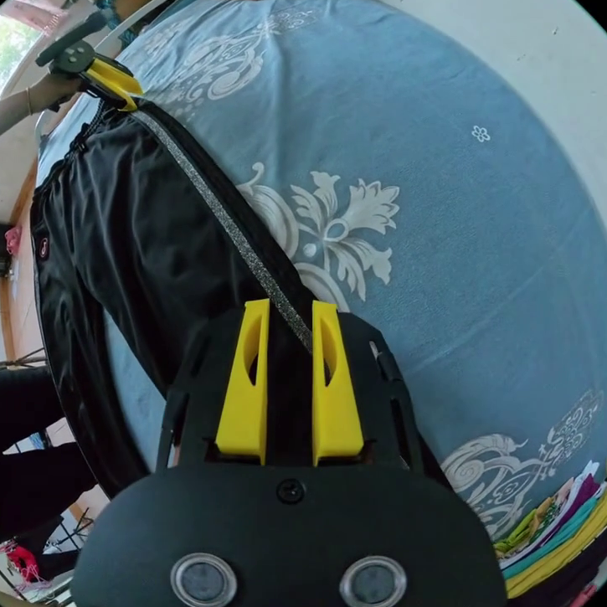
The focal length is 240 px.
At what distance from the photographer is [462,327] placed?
18.9 centimetres

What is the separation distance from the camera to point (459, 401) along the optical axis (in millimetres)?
188

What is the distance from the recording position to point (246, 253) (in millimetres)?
227

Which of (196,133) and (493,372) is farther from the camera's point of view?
(196,133)

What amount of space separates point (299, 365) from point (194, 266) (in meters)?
0.154

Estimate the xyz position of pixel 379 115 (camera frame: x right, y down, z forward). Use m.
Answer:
(0.086, -0.205, 0.203)

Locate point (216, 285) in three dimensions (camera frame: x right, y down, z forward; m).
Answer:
(-0.091, -0.020, 0.234)

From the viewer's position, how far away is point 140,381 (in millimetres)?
265

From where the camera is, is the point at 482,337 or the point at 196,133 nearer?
the point at 482,337

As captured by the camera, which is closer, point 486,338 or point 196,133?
point 486,338

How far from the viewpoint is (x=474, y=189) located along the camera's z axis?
18.4 centimetres

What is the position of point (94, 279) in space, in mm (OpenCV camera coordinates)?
(-308, -39, 263)

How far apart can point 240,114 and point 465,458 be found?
0.480 metres

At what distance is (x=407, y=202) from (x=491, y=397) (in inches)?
8.18

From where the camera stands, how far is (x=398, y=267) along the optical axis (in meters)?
0.203

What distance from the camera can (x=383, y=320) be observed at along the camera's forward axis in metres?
0.206

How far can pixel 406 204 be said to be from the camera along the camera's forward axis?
0.657 feet

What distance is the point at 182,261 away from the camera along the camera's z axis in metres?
0.244

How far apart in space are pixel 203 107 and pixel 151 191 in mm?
147

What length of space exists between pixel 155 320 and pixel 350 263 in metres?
0.232

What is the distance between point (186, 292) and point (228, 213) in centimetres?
9.8
